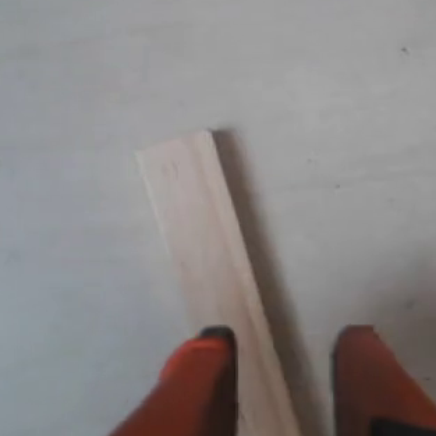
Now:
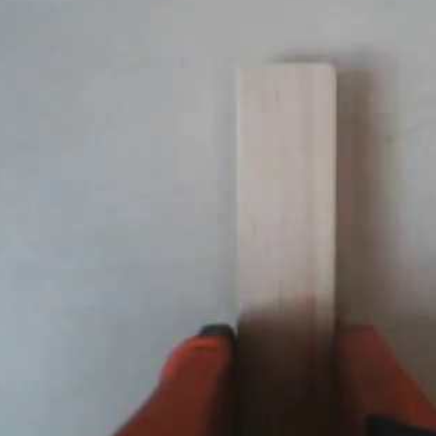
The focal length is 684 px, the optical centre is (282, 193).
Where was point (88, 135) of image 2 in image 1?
[90, 142]
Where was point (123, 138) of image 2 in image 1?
[120, 149]
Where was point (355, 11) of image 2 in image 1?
[328, 73]
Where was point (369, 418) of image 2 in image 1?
on the gripper
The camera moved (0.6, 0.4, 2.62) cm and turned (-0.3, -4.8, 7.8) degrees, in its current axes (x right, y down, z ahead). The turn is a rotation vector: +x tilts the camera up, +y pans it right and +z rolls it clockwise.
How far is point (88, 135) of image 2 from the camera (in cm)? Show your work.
Same point in image 1: (90, 142)
Lens distortion: small
Without the rotation = (90, 142) rotated by (0.3, 4.8, -7.8) degrees = (145, 162)
Disparity in x = 145 - 88 = 57 px
Pixels from centre = 145 - 282 = -137 px
Depth = (focal length × move right - pixels from centre × move ahead) / disparity = (684 × 0.6 - (-137) × 2.62) / 57 = (410.4 - (-358.94)) / 57 = 769.34 / 57 = 13.5 cm
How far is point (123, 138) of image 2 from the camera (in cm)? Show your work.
Same point in image 1: (120, 149)
Lens distortion: small
Without the rotation = (120, 149) rotated by (0.3, 4.8, -7.8) degrees = (175, 164)
Disparity in x = 175 - 123 = 52 px
Pixels from centre = 175 - 282 = -107 px
Depth = (focal length × move right - pixels from centre × move ahead) / disparity = (684 × 0.6 - (-107) × 2.62) / 52 = (410.4 - (-280.34)) / 52 = 690.74 / 52 = 13.3 cm
